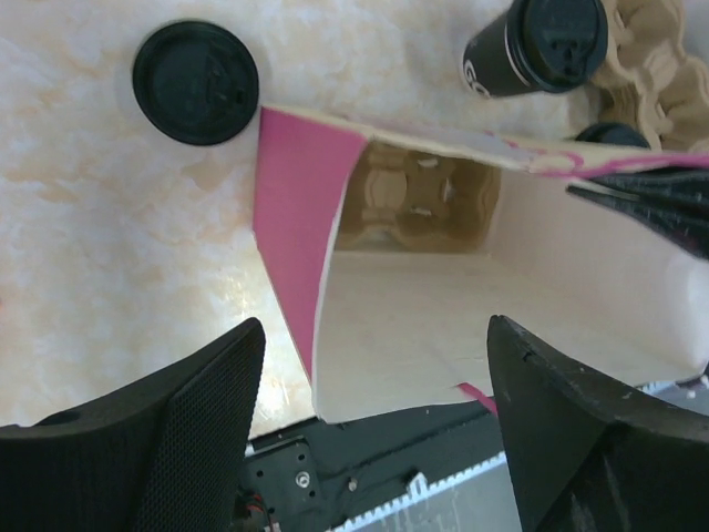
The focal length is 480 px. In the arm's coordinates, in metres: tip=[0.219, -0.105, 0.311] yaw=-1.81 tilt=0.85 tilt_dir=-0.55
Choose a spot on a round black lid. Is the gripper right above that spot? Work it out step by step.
Round black lid: at (565, 27)
Spot straight below the gripper: (266, 265)
Gap right in the picture ≈ 0.215 m
Gap up in the picture ≈ 0.188 m
Picture right, in the arm's axes = (cos(yaw), sin(yaw)) = (cos(-1.81), sin(-1.81)) = (-0.237, -0.972)
Picture up, in the arm's axes = (-sin(yaw), cos(yaw)) = (0.972, -0.237)
Move = gap right * picture right + gap up * picture up = 0.215 * (-0.237, -0.972) + 0.188 * (0.972, -0.237) = (0.132, -0.254) m
Goal = tip + move = (0.219, -0.105) + (0.132, -0.254) = (0.351, -0.359) m
Distance to move = sqrt(0.132^2 + (-0.254)^2) = 0.286 m
Lined up (within 0.02 m)? 0.286 >= 0.02, so no
